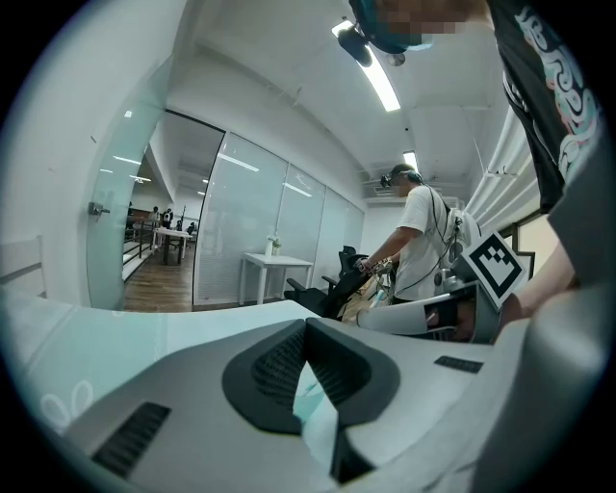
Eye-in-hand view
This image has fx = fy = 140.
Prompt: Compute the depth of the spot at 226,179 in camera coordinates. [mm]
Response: About 1623 millimeters.

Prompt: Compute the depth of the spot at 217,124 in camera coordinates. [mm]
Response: About 1391 millimeters.

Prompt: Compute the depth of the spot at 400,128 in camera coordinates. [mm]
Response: About 2009 millimeters.

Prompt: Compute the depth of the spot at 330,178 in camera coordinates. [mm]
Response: About 3121 millimeters.

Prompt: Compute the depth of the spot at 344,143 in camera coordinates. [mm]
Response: About 2890 millimeters.

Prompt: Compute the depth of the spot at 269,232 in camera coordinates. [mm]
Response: About 2163 millimeters.

